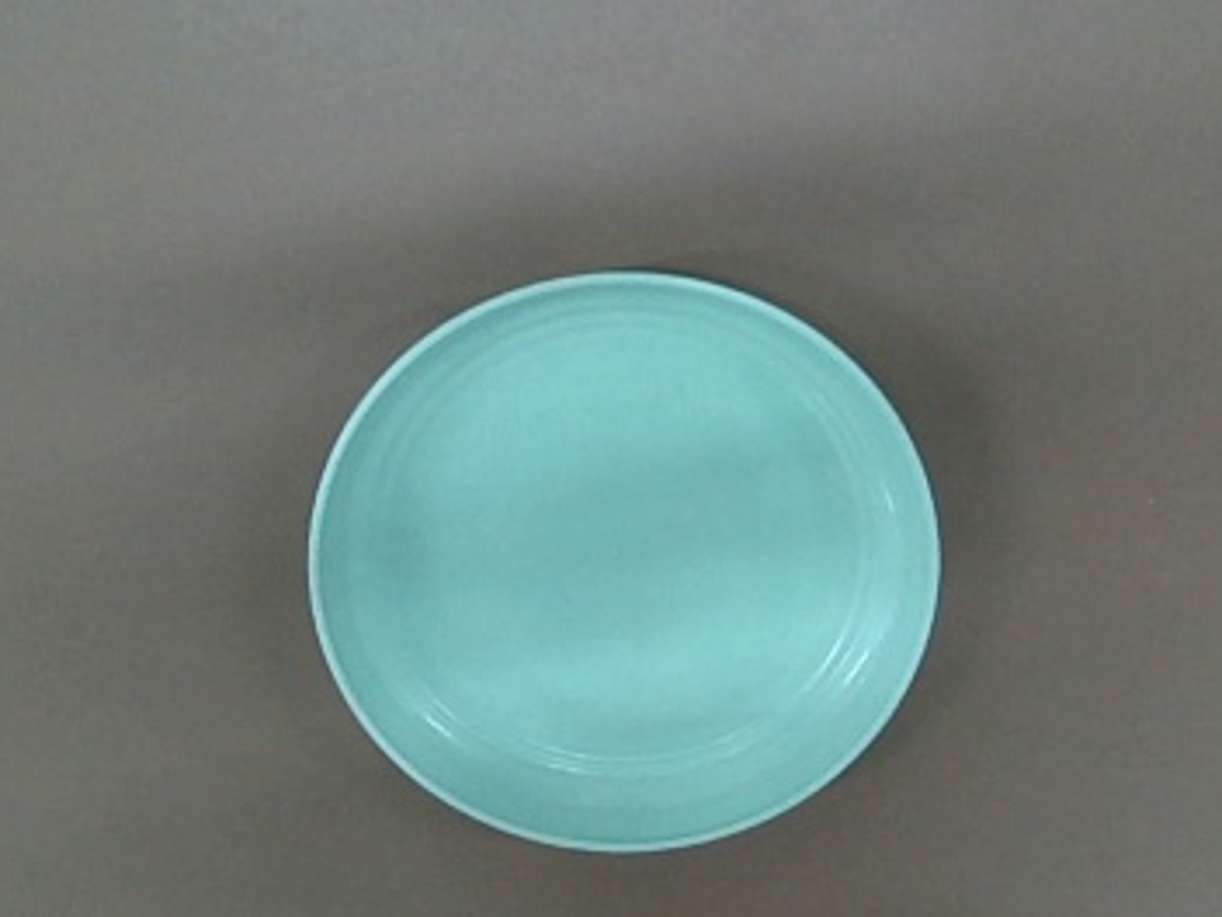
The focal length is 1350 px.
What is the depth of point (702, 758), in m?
0.463
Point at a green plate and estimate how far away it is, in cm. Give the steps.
Location: (626, 533)
Opposite edges: (310, 562), (939, 562)
Size in the image = 939 - 310 = 629 px
True size ≈ 19.7 cm
Distance = focal length * true size / size in the image = 1350 * 19.7 / 629 = 42.3 cm
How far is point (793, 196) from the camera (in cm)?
41.4
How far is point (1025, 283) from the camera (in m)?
0.426
